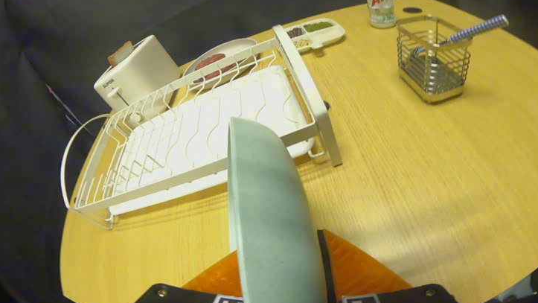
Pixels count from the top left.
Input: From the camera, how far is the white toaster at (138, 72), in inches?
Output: 16.9 in.
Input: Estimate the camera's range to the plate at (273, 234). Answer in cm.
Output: 7.5 cm.
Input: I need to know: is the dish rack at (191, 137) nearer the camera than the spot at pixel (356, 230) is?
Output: No.
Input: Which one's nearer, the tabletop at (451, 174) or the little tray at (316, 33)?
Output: The tabletop.
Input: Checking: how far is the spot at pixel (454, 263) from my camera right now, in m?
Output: 0.134 m.
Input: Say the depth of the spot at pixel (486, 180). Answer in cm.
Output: 16.6 cm.
